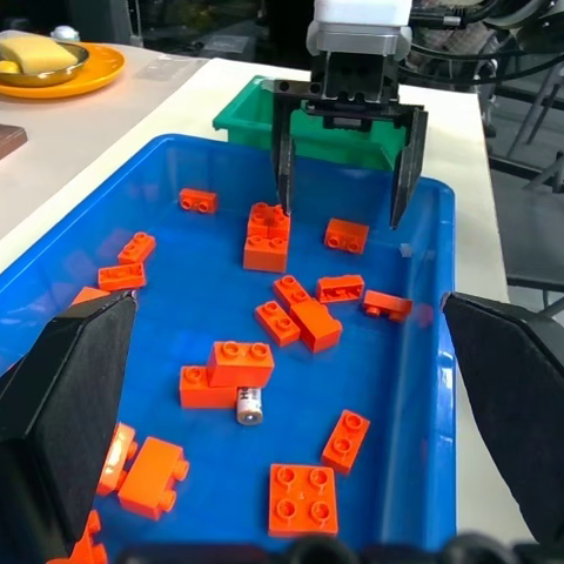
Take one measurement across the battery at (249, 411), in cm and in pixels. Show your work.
Real span: about 1.9 cm
Endpoints: (249, 388), (249, 424)
Span in pixels = 424 - 388 = 36 px
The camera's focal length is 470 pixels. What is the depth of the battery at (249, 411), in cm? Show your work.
Distance = focal length * real span / span in pixels = 470 * 1.9 / 36 = 24.8 cm
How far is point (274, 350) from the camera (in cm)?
28.5
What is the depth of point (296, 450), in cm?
23.8
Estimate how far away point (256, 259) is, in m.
0.333
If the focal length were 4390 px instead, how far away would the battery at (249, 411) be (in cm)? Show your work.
Distance = focal length * real span / span in pixels = 4390 * 1.9 / 36 = 231.7 cm
